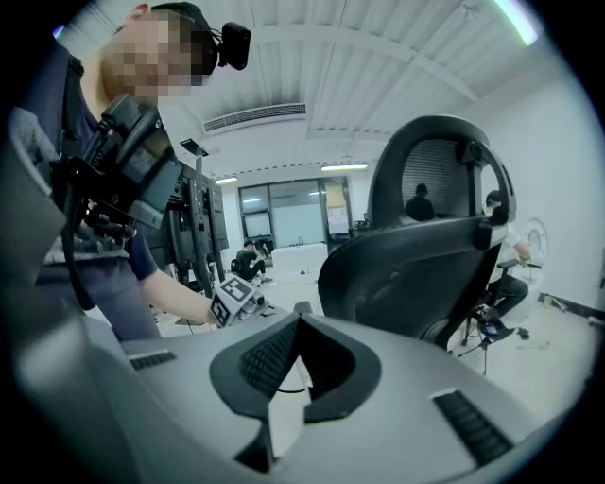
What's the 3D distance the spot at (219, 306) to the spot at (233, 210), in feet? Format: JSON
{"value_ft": 13.7}
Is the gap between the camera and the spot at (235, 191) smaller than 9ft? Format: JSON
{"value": false}
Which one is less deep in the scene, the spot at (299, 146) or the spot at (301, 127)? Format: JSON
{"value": "spot at (301, 127)"}
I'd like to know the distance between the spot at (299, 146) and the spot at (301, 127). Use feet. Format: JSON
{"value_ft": 3.2}
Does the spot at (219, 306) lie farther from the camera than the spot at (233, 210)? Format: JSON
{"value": false}
